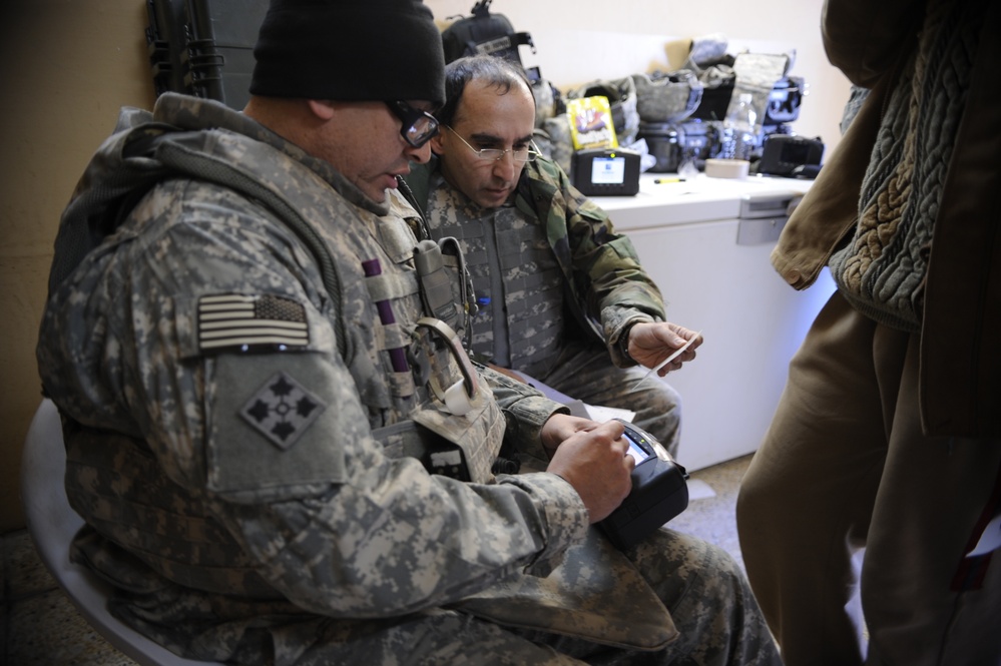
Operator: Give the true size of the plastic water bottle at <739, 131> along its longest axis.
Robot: 0.17 metres
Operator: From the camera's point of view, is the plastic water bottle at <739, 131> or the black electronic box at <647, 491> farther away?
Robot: the plastic water bottle
